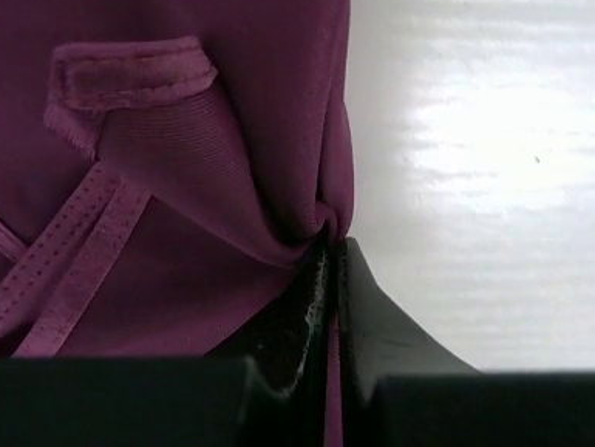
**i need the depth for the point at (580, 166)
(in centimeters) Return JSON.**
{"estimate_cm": 14.6}

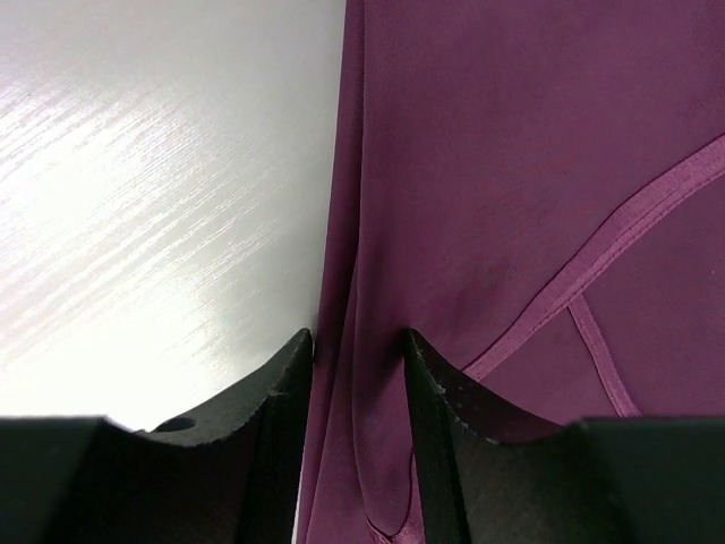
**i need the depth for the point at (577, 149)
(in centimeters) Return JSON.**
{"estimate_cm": 14.9}

